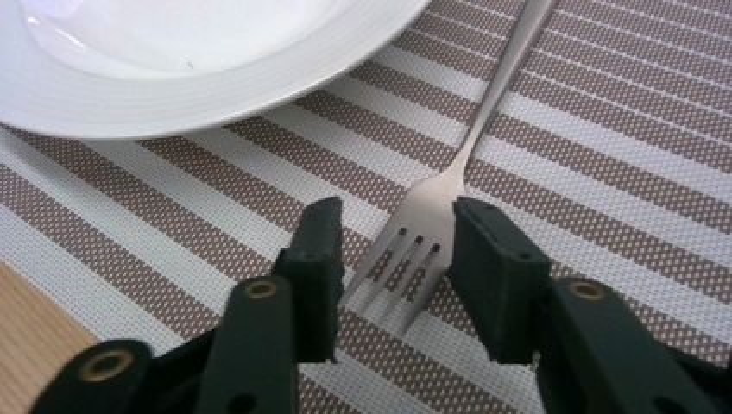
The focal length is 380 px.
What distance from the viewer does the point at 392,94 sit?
0.149 metres

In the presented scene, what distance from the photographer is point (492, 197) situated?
0.419 ft

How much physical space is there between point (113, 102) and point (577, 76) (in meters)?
0.164

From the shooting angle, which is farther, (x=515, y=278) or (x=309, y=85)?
(x=309, y=85)

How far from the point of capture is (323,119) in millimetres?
146

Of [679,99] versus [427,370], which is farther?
[679,99]

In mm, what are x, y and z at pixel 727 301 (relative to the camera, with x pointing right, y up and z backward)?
(106, -28, -110)

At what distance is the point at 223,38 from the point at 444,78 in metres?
0.095

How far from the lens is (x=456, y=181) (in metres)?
0.119

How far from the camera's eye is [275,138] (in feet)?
0.473

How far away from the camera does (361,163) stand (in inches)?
5.40

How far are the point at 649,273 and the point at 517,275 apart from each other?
0.248 feet

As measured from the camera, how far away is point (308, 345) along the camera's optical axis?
0.074m

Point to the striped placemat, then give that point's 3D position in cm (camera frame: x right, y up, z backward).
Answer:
(606, 173), at (8.3, 1.1, -12.8)

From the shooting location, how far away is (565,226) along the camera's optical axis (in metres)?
0.122

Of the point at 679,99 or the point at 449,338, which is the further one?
the point at 679,99

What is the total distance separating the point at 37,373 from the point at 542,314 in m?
0.146

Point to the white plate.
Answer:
(175,78)

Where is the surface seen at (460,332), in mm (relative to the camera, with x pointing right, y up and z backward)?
(28, -37, -111)
